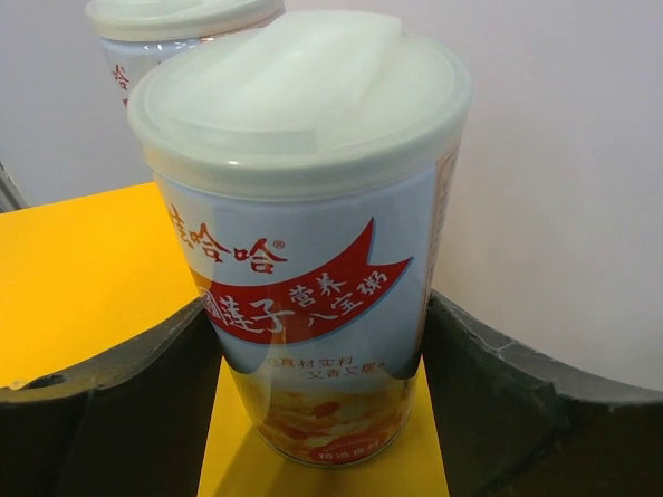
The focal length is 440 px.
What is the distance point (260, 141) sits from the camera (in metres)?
0.07

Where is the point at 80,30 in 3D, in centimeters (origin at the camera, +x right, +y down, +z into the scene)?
(-21.8, -19.0, 37.5)

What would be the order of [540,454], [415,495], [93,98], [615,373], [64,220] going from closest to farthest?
[540,454] → [415,495] → [64,220] → [615,373] → [93,98]

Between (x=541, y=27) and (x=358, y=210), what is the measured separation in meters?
0.21

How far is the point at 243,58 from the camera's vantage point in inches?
4.02

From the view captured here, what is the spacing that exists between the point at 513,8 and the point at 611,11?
4.4 centimetres

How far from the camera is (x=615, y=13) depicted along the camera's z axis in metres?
0.21

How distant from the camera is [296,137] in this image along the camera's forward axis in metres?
0.07

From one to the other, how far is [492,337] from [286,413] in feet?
0.20

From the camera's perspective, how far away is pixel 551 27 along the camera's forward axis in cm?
22.5

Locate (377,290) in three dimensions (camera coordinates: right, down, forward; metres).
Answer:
(0.010, 0.009, 0.093)

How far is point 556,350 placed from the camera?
0.37 metres

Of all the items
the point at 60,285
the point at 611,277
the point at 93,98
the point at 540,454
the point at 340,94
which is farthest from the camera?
the point at 93,98

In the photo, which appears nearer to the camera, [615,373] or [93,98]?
[615,373]

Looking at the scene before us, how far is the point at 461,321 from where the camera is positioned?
0.360 feet

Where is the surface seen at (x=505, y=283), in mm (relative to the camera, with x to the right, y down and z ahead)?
(138, 28, 346)

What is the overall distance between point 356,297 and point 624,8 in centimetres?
21.8

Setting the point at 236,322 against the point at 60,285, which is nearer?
the point at 236,322

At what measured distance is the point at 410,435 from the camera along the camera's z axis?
15.0cm

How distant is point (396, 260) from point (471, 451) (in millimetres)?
46

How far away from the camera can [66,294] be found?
0.21m

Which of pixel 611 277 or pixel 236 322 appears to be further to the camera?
pixel 611 277

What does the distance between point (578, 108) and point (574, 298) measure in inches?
5.91
